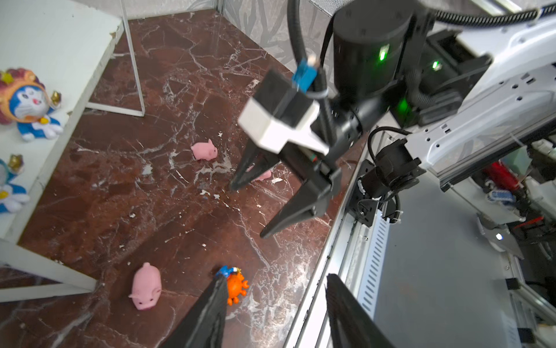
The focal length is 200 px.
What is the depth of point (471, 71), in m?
0.188
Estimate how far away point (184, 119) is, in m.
0.422
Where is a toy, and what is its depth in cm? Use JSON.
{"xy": [147, 283], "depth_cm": 24.6}
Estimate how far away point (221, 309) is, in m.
0.086
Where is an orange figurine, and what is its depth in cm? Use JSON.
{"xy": [236, 283], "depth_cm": 28.7}
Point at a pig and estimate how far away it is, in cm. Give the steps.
Pixel: (205, 151)
Edges: (193, 154), (215, 147)
Apparent size = sqrt((215 - 193)^2 + (154 - 147)^2) = 23 px
Physical size ≈ 4.3 cm
Depth = focal length * physical size / apparent size = 200 * 4.3 / 23 = 37.4 cm
